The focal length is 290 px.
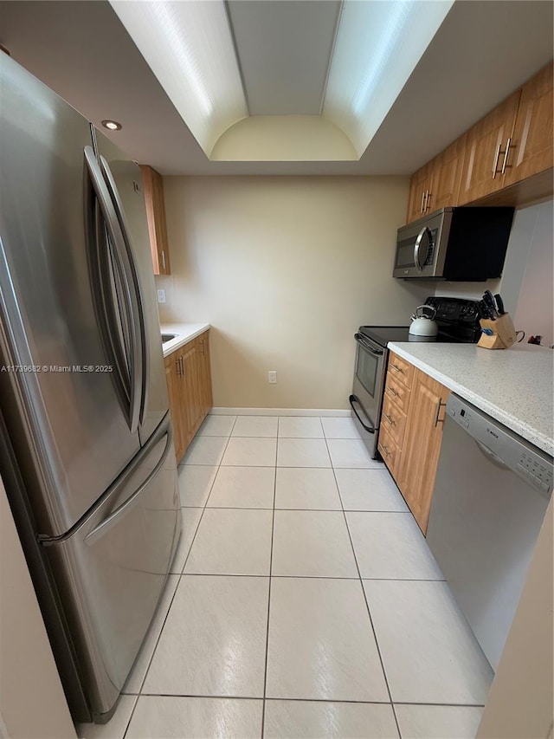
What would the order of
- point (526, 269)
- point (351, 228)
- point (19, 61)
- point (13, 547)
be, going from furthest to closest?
point (351, 228)
point (526, 269)
point (19, 61)
point (13, 547)

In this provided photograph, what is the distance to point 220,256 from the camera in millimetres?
2666

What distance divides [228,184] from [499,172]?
1944mm

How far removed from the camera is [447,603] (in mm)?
1285

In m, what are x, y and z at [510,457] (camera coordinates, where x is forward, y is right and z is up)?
(0.90, 0.71, -0.27)

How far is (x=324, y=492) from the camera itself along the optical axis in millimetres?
1942

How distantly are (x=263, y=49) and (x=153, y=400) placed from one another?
1878 mm

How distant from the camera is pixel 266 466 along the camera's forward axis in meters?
2.21

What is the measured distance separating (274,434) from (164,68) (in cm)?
242

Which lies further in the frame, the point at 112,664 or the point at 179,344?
the point at 179,344

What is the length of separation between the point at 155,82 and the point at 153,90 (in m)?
0.06

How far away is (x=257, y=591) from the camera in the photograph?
1317 millimetres

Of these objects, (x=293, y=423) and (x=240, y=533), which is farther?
(x=293, y=423)

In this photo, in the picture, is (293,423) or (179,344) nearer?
(179,344)

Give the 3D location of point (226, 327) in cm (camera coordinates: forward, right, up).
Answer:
(285, -49, 40)

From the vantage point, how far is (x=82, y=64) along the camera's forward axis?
1215 mm

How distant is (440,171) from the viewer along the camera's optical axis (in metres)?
1.98

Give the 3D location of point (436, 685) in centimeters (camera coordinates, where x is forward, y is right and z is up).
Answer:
(103, 56, -110)

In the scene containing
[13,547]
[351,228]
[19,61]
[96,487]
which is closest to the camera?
[13,547]

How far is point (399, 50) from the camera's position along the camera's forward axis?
1.34 meters

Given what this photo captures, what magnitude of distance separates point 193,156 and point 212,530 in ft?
7.94

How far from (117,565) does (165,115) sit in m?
2.04

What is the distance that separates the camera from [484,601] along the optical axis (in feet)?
3.32
